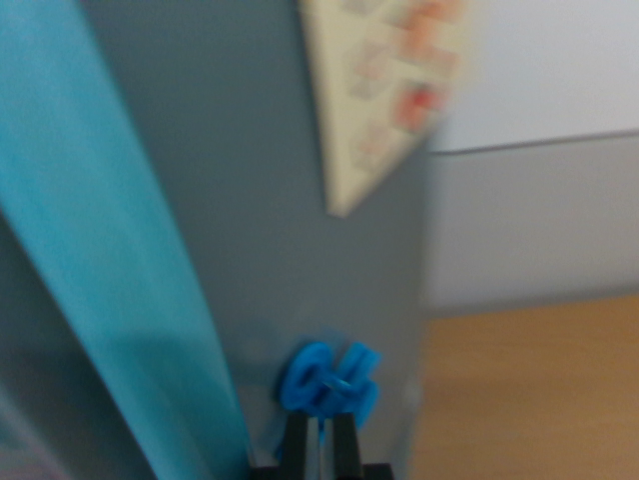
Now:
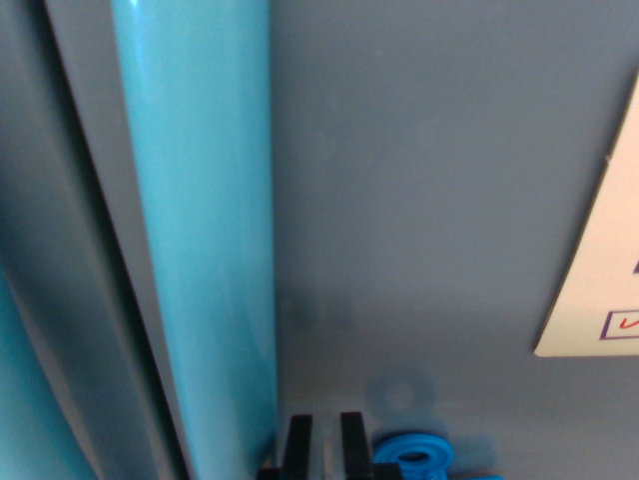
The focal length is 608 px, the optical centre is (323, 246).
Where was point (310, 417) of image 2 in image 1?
on the gripper
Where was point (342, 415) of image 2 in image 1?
on the gripper
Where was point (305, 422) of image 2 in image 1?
on the gripper
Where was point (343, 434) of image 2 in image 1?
on the gripper
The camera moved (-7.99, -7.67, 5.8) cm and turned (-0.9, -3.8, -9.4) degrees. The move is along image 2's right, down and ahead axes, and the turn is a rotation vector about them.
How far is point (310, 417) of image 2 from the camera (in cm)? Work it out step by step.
Match in image 1: it moves with the camera, so can't triangulate
Depth ≈ 14.7 cm
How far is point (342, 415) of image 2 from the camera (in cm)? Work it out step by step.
Match in image 1: it moves with the camera, so can't triangulate
Depth ≈ 14.5 cm
